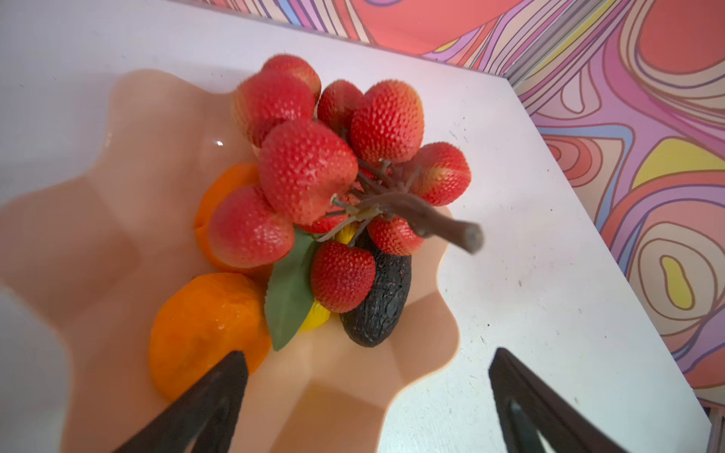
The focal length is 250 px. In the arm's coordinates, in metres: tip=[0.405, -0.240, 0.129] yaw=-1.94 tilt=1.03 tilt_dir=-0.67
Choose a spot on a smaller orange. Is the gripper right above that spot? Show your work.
Smaller orange: at (210, 321)
Going straight down, the gripper lands at: (299, 370)
Offset right in the picture ~ -0.056 m
Offset up in the picture ~ 0.019 m
Picture right, in the arm's axes = (cos(yaw), sin(yaw)) = (cos(-1.94), sin(-1.94)) = (-0.361, -0.933)
Picture up, in the arm's axes = (-sin(yaw), cos(yaw)) = (0.933, -0.361)
Move = offset right * picture right + offset up * picture up = -0.056 * (-0.361, -0.933) + 0.019 * (0.933, -0.361) = (0.038, 0.045) m
Goal = tip + move = (0.405, -0.240) + (0.038, 0.045) = (0.443, -0.195) m
Length of the move = sqrt(0.038**2 + 0.045**2) = 0.059 m
Lined up (within 0.02 m)? 0.059 >= 0.02, so no
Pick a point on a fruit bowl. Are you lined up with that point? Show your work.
Fruit bowl: at (102, 252)
Going straight down, the gripper lands at: (299, 370)
Offset right in the picture ~ -0.112 m
Offset up in the picture ~ 0.051 m
Picture right, in the arm's axes = (cos(yaw), sin(yaw)) = (cos(-1.94), sin(-1.94)) = (-0.361, -0.933)
Picture up, in the arm's axes = (-sin(yaw), cos(yaw)) = (0.933, -0.361)
Move = offset right * picture right + offset up * picture up = -0.112 * (-0.361, -0.933) + 0.051 * (0.933, -0.361) = (0.088, 0.086) m
Goal = tip + move = (0.405, -0.240) + (0.088, 0.086) = (0.493, -0.154) m
Length of the move = sqrt(0.088**2 + 0.086**2) = 0.123 m
Lined up (within 0.02 m)? 0.123 >= 0.02, so no
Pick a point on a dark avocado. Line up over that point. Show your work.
Dark avocado: at (371, 321)
Going straight down, the gripper lands at: (299, 370)
Offset right in the picture ~ 0.039 m
Offset up in the picture ~ 0.027 m
Picture right, in the arm's axes = (cos(yaw), sin(yaw)) = (cos(-1.94), sin(-1.94)) = (-0.361, -0.933)
Picture up, in the arm's axes = (-sin(yaw), cos(yaw)) = (0.933, -0.361)
Move = offset right * picture right + offset up * picture up = 0.039 * (-0.361, -0.933) + 0.027 * (0.933, -0.361) = (0.011, -0.046) m
Goal = tip + move = (0.405, -0.240) + (0.011, -0.046) = (0.416, -0.286) m
Length of the move = sqrt(0.011**2 + (-0.046)**2) = 0.047 m
Lined up to begin with (within 0.02 m)? 0.047 >= 0.02, so no
